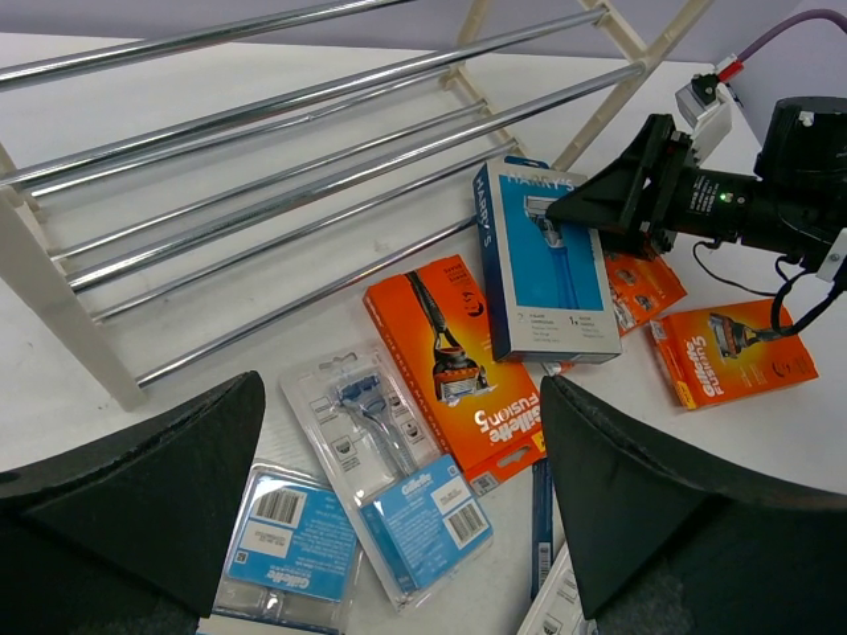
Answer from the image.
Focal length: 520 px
> If objects in the photo were listed from top to bottom, which of the orange pack at (481,406) or the blue boxed pack at (293,558) would come earlier? Return JSON.
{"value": "the orange pack"}
> To wedge a folded napkin into the gap between the blue boxed pack at (293,558) and the orange pack at (481,406), which side of the blue boxed pack at (293,558) should it go against, from the camera's view: right or left? Return JSON.
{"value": "right"}
> The blue boxed pack at (293,558) lands on which side, left or right, if the image is flipped side-to-side? Return JSON.
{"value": "right"}
